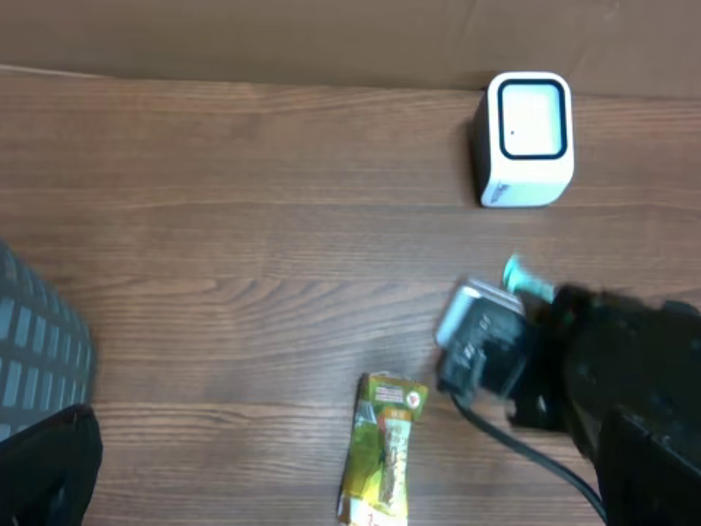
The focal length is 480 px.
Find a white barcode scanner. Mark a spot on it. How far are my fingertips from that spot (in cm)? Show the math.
Where the fingertips would meet: pixel (337, 432), depth ≈ 9.5 cm
White barcode scanner: pixel (522, 123), depth ≈ 48.6 cm
Forward = object depth - fingertip depth = 48.6 - 9.5 = 39.1 cm
Right of the fingertips ≈ 18.6 cm
Down from the fingertips ≈ -17.9 cm
Total distance = sqrt(forward^2 + right^2 + down^2) = sqrt(39.1^2 + 18.6^2 + (-17.9)^2) = 46.9 cm
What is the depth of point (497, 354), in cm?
26.3
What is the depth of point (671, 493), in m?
0.068
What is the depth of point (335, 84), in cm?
58.5
